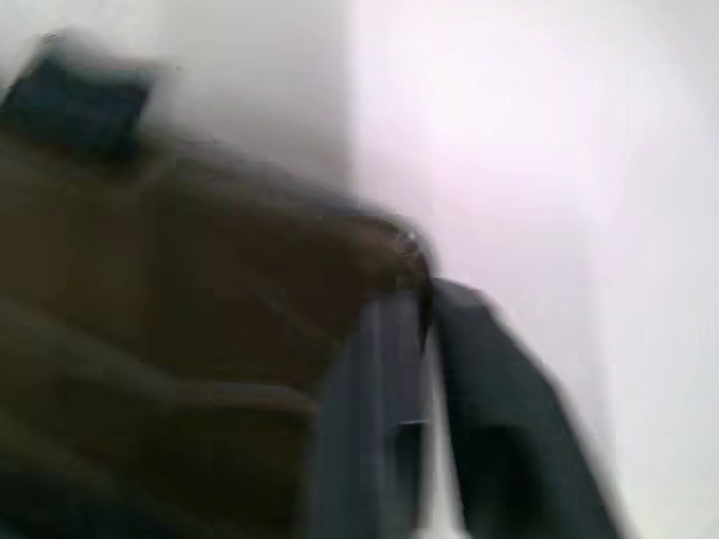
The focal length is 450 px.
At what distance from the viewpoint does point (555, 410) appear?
64mm

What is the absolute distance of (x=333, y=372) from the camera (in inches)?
2.74

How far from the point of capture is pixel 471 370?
0.068m

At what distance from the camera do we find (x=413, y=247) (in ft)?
0.326

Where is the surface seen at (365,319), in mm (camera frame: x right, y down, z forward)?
(1, 9, 78)

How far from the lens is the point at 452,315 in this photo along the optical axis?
0.078 metres

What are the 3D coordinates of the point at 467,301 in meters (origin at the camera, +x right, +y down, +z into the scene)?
(0.020, 0.006, 0.082)

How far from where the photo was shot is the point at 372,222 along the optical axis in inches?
3.91

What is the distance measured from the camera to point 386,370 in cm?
6.9

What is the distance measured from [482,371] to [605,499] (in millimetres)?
22

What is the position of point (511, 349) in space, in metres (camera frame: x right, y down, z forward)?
(0.024, 0.013, 0.072)

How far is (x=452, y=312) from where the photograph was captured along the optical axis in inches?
3.11

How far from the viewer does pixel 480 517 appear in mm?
66
